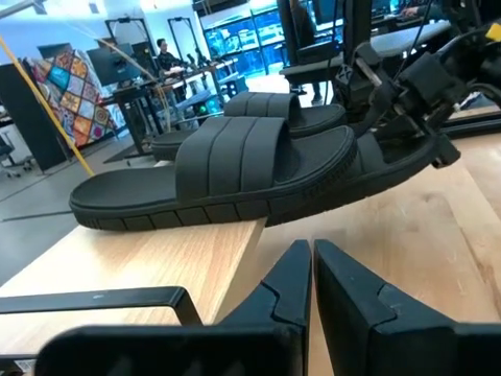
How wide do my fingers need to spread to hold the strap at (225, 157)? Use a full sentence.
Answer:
Measured across, the strap at (225, 157) comes to 76 mm.
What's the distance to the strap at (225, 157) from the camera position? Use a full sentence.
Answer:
The camera sees the strap at (225, 157) at a depth of 258 mm.
